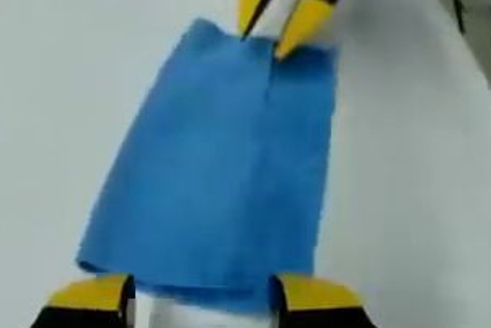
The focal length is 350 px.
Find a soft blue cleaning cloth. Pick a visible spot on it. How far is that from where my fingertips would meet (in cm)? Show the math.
Where the fingertips would meet: at (188, 256), depth ≈ 12.4 cm
Soft blue cleaning cloth: at (209, 204), depth ≈ 16.6 cm
Forward = object depth - fingertip depth = 16.6 - 12.4 = 4.2 cm
Right of the fingertips ≈ 0.9 cm
Down from the fingertips ≈ -1.1 cm
Total distance = √(forward² + right² + down²) = √(4.2² + 0.9² + (-1.1)²) = 4.4 cm
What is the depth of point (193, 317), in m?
0.136
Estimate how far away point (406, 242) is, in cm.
13.9
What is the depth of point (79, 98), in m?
0.242
